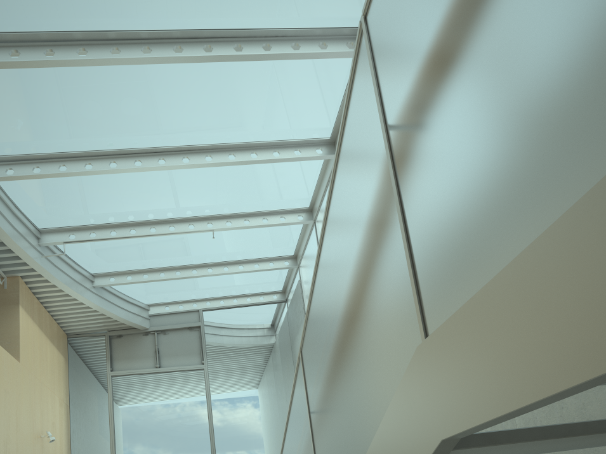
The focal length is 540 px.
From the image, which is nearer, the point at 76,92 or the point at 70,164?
the point at 76,92

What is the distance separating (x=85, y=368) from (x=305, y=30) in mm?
7913

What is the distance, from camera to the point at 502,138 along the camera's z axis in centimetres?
104

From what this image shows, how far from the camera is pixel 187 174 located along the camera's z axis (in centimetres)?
807

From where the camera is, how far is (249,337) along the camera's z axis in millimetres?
11762

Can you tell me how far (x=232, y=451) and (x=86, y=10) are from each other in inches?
311

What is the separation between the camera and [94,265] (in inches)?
385

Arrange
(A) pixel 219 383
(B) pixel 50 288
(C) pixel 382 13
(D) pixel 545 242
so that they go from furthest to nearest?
1. (A) pixel 219 383
2. (B) pixel 50 288
3. (C) pixel 382 13
4. (D) pixel 545 242

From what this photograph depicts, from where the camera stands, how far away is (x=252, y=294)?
12.3 m

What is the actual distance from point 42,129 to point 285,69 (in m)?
2.85

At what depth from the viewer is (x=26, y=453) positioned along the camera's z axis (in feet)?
24.2

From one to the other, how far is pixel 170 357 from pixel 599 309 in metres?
11.3

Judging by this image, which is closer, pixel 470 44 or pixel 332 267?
pixel 470 44

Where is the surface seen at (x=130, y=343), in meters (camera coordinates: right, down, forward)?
(-3.69, 2.40, 11.31)

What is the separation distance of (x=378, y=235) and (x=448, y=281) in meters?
0.47

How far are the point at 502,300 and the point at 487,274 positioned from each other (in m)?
0.10

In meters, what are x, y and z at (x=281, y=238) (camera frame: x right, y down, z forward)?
(-0.39, 0.22, 10.25)

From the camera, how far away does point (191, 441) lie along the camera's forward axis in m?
10.4

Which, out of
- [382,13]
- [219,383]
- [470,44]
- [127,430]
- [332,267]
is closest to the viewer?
[470,44]

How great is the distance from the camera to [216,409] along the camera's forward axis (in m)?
10.8

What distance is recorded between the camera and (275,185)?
8.74 meters

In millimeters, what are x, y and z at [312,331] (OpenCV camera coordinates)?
(46, 483, 2570)

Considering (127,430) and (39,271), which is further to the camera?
(127,430)
